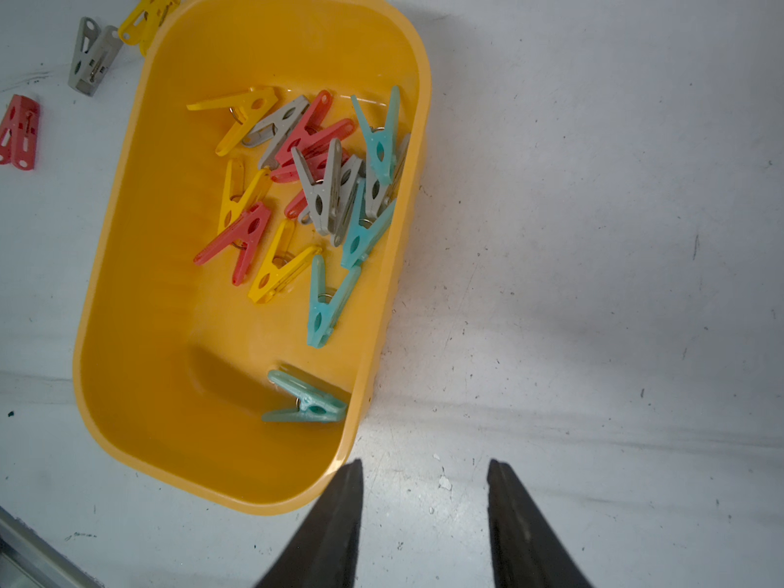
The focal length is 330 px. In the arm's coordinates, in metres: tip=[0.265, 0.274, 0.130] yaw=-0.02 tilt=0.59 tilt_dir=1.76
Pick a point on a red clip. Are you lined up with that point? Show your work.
Red clip: at (246, 231)
Going straight down, the gripper lands at: (453, 401)
Offset right in the picture ~ -0.139 m
Offset up in the picture ~ 0.102 m
Picture right, in the arm's axes = (cos(yaw), sin(yaw)) = (cos(-0.02), sin(-0.02)) = (1.000, -0.020)
Picture up, in the arm's axes = (-sin(yaw), cos(yaw)) = (0.020, 1.000)
Move = offset right * picture right + offset up * picture up = -0.139 * (1.000, -0.020) + 0.102 * (0.020, 1.000) = (-0.137, 0.105) m
Goal = tip + move = (0.265, 0.274) + (-0.137, 0.105) = (0.128, 0.379) m
Length of the move = sqrt((-0.137)**2 + 0.105**2) = 0.173 m
Lined up (within 0.02 m)? 0.173 >= 0.02, so no
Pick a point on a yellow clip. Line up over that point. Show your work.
Yellow clip: at (249, 105)
Going straight down, the gripper lands at: (453, 401)
Offset right in the picture ~ -0.138 m
Offset up in the picture ~ 0.182 m
Picture right, in the arm's axes = (cos(yaw), sin(yaw)) = (cos(-0.02), sin(-0.02)) = (1.000, -0.020)
Picture up, in the arm's axes = (-sin(yaw), cos(yaw)) = (0.020, 1.000)
Move = offset right * picture right + offset up * picture up = -0.138 * (1.000, -0.020) + 0.182 * (0.020, 1.000) = (-0.134, 0.185) m
Goal = tip + move = (0.265, 0.274) + (-0.134, 0.185) = (0.131, 0.459) m
Length of the move = sqrt((-0.134)**2 + 0.185**2) = 0.228 m
Already lined up (within 0.02 m)? 0.228 >= 0.02, so no
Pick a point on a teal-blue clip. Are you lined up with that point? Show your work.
Teal-blue clip: at (321, 407)
Going straight down, the gripper lands at: (453, 401)
Offset right in the picture ~ -0.086 m
Offset up in the picture ~ -0.006 m
Picture right, in the arm's axes = (cos(yaw), sin(yaw)) = (cos(-0.02), sin(-0.02)) = (1.000, -0.020)
Picture up, in the arm's axes = (-sin(yaw), cos(yaw)) = (0.020, 1.000)
Move = offset right * picture right + offset up * picture up = -0.086 * (1.000, -0.020) + (-0.006) * (0.020, 1.000) = (-0.086, -0.004) m
Goal = tip + move = (0.265, 0.274) + (-0.086, -0.004) = (0.179, 0.270) m
Length of the move = sqrt((-0.086)**2 + (-0.004)**2) = 0.086 m
Lined up (within 0.02 m)? 0.086 >= 0.02, so no
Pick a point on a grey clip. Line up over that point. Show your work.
Grey clip: at (99, 43)
Going straight down, the gripper lands at: (453, 401)
Offset right in the picture ~ -0.289 m
Offset up in the picture ~ 0.256 m
Picture right, in the arm's axes = (cos(yaw), sin(yaw)) = (cos(-0.02), sin(-0.02)) = (1.000, -0.020)
Picture up, in the arm's axes = (-sin(yaw), cos(yaw)) = (0.020, 1.000)
Move = offset right * picture right + offset up * picture up = -0.289 * (1.000, -0.020) + 0.256 * (0.020, 1.000) = (-0.284, 0.262) m
Goal = tip + move = (0.265, 0.274) + (-0.284, 0.262) = (-0.019, 0.536) m
Length of the move = sqrt((-0.284)**2 + 0.262**2) = 0.386 m
Already lined up (within 0.02 m)? 0.386 >= 0.02, so no
